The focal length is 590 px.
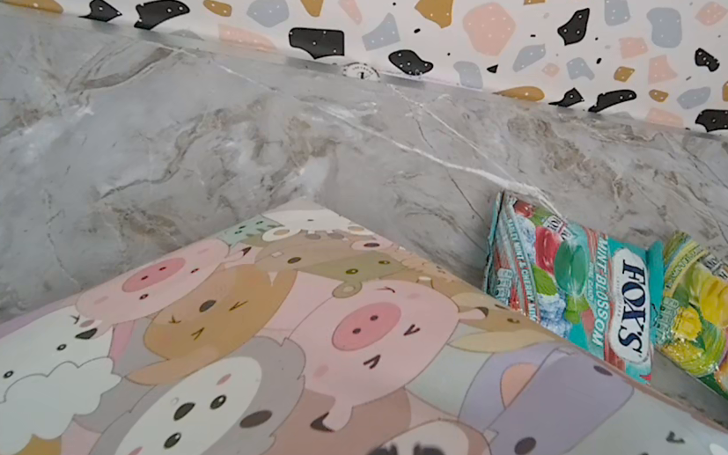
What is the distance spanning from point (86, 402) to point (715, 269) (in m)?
0.488

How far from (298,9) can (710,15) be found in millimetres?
432

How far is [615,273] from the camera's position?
48.0 centimetres

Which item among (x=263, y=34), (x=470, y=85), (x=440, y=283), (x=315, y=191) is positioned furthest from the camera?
(x=470, y=85)

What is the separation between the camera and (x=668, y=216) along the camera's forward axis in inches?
22.75

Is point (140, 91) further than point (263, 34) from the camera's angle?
No

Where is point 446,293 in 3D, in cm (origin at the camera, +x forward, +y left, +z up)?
(23.1, -3.3, -2.3)

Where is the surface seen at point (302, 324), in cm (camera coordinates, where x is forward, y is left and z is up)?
(23.0, 2.2, -3.3)

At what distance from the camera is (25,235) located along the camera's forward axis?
0.417 m

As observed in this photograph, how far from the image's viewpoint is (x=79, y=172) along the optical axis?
451mm

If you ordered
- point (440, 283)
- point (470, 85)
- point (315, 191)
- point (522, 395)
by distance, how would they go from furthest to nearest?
point (470, 85) → point (315, 191) → point (440, 283) → point (522, 395)

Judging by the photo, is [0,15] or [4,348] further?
[0,15]

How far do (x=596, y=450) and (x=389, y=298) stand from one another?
10.0 centimetres

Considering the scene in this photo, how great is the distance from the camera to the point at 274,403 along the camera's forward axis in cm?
20.0

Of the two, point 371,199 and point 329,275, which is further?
point 371,199

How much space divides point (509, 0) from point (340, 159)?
23.2 centimetres

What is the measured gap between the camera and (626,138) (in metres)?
0.634

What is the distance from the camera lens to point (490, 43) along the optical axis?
0.602m

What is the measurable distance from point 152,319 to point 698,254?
0.457 meters

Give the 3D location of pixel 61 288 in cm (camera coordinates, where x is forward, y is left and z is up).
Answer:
(40.3, 19.1, -3.3)

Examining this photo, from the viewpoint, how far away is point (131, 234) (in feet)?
1.424

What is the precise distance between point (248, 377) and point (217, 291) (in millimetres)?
61

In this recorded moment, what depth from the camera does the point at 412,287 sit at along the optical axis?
0.786 feet
